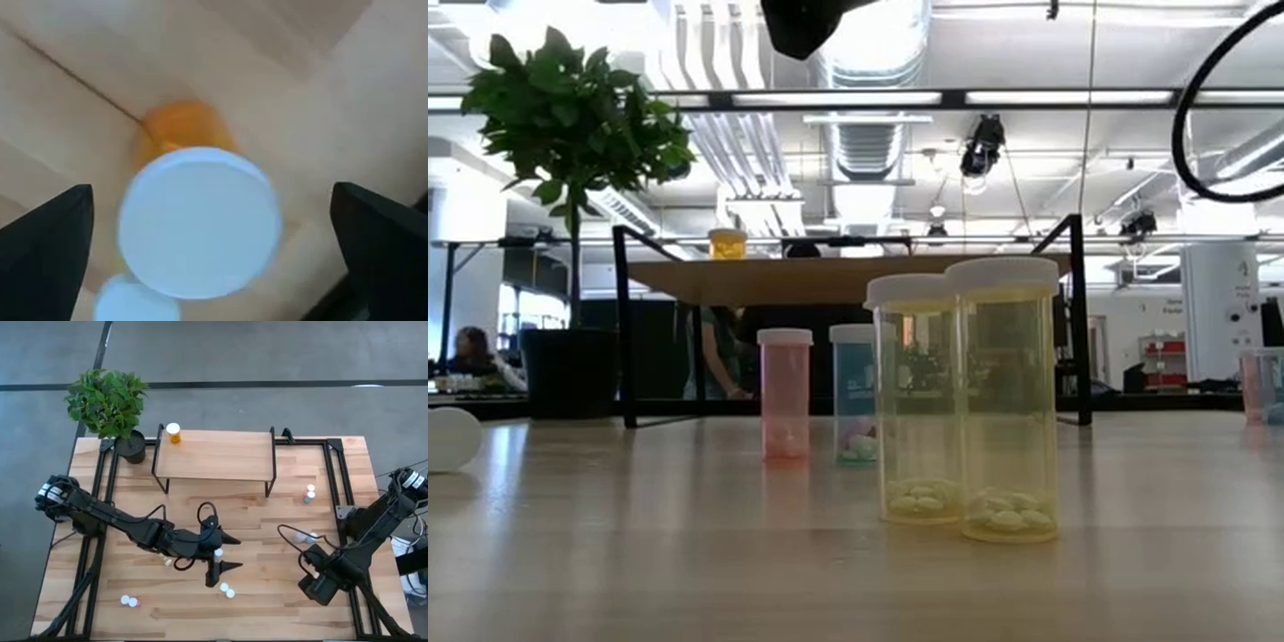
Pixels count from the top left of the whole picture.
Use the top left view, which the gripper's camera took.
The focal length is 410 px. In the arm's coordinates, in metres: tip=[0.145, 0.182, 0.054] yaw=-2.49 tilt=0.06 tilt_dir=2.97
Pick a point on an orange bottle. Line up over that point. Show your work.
Orange bottle: at (199, 214)
Going straight down, the gripper lands at: (224, 205)
Gap right in the picture ≈ -0.006 m
Gap up in the picture ≈ 0.000 m
Picture right, in the arm's axes = (cos(yaw), sin(yaw)) = (cos(-2.49), sin(-2.49)) = (-0.795, -0.606)
Picture up, in the arm's axes = (-sin(yaw), cos(yaw)) = (0.606, -0.795)
Move = gap right · picture right + gap up · picture up = -0.006 · (-0.795, -0.606) + 0.000 · (0.606, -0.795) = (0.005, 0.004) m
New position = tip + move = (0.145, 0.182) + (0.005, 0.004) = (0.150, 0.186) m
Distance to move = √(0.005² + 0.004²) = 0.006 m
Lined up before moving (within 0.02 m)? 0.006 < 0.02, so yes
